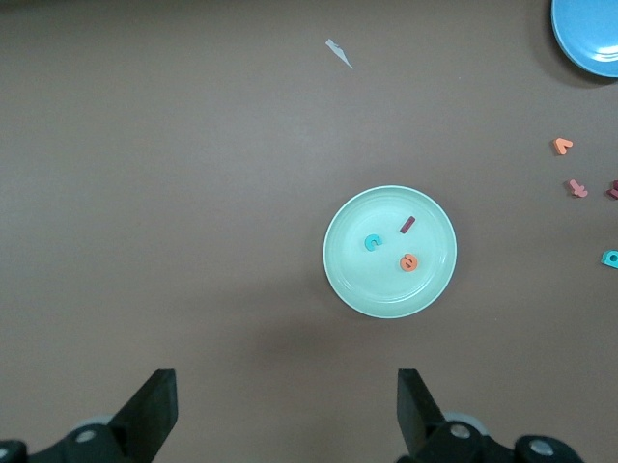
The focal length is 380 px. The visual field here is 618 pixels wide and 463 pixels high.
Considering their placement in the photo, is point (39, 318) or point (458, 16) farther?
point (39, 318)

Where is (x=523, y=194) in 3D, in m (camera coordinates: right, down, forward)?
(0.323, -0.063, 0.567)

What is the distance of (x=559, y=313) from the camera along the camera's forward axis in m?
0.58

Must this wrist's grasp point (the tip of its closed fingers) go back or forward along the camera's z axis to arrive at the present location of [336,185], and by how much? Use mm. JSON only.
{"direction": "forward", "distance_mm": 399}

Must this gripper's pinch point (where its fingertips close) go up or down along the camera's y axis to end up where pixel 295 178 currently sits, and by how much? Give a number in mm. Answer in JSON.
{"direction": "up", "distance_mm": 147}

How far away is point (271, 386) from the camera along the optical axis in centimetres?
59.1

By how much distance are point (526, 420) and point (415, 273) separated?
0.31 m

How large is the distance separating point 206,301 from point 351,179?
0.950 feet

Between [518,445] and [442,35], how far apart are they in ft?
1.91

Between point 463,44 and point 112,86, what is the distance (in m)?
0.52

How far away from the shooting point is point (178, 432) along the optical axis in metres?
0.60

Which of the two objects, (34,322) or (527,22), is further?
(34,322)

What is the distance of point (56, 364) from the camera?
0.58 metres

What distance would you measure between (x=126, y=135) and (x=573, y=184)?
673mm

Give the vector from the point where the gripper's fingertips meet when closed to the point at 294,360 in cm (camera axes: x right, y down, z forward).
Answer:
(-1.8, 13.4, 42.3)

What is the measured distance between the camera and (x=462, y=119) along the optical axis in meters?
0.56

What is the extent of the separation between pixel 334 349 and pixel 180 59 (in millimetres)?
494

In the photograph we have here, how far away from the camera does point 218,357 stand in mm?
586

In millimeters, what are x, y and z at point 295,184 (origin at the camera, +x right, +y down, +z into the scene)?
(-24, -77, 562)

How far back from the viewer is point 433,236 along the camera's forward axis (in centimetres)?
56.4

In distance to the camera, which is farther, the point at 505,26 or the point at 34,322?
the point at 34,322

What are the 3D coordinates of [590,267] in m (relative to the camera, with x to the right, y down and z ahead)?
(0.435, 0.050, 0.579)

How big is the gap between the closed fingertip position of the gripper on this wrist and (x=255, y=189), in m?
0.42

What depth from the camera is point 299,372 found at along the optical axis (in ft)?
1.93

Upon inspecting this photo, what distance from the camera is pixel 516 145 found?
55.9 cm
